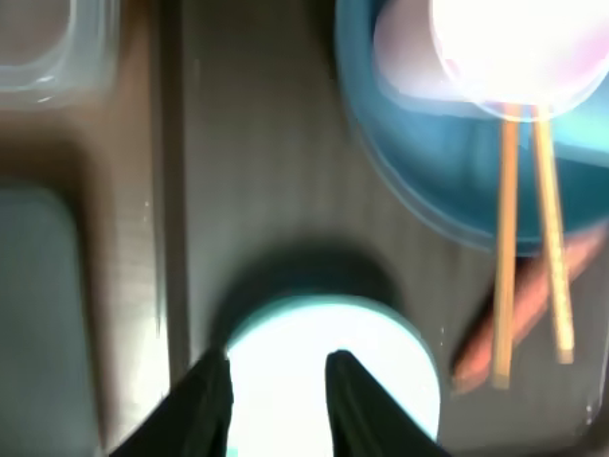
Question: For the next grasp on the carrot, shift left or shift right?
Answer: right

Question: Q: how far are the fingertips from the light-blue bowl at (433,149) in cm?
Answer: 18.2

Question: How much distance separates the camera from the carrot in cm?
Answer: 24.6

